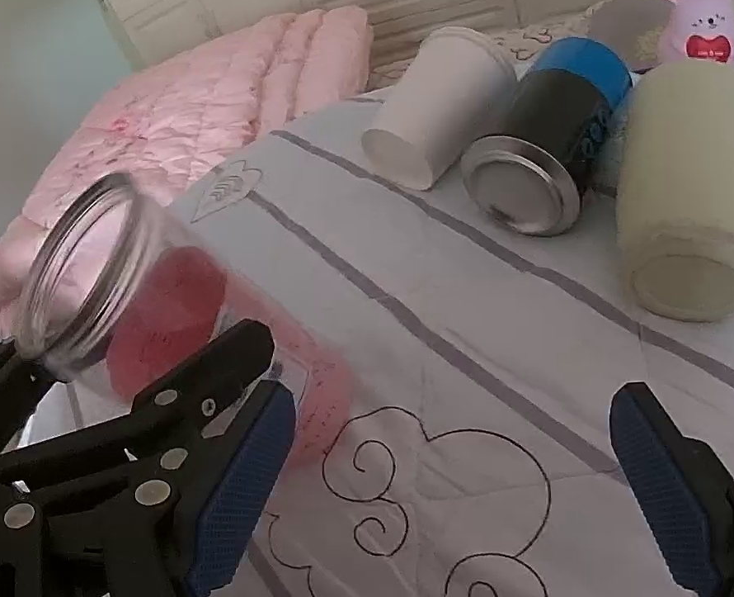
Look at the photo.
true distance the spot at pixel (701, 131) to the spot at pixel (442, 314):
5.7 inches.
the spot at pixel (602, 207)-the spot at pixel (701, 131) closer to camera:
The spot at pixel (701, 131).
which farther the spot at pixel (279, 450) vs the spot at pixel (565, 144):
The spot at pixel (565, 144).
the spot at pixel (442, 314) depth (from camera):
9.5 inches.
the spot at pixel (403, 407) distance from lens:
8.6 inches.
the spot at pixel (396, 235) ↔ the spot at pixel (565, 144) distance:
4.4 inches.
